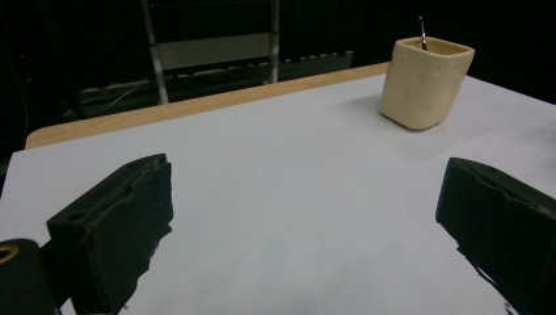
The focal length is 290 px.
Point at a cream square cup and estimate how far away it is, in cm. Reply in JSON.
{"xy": [428, 72], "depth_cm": 36.4}
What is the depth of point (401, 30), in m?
1.348
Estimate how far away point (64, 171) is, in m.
0.313
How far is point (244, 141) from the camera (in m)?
0.378
